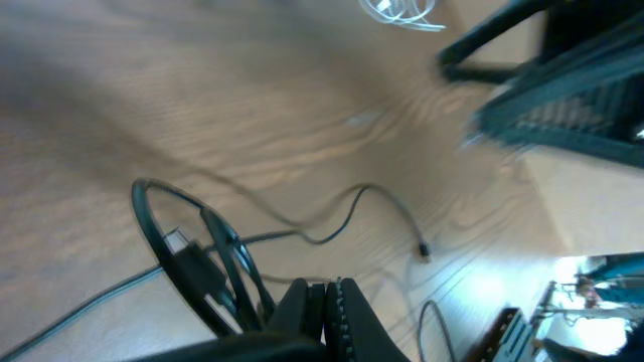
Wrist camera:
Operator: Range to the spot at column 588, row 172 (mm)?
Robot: 773 mm.
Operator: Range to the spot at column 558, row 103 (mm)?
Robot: 123 mm.
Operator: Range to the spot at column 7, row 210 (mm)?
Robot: 252 mm.
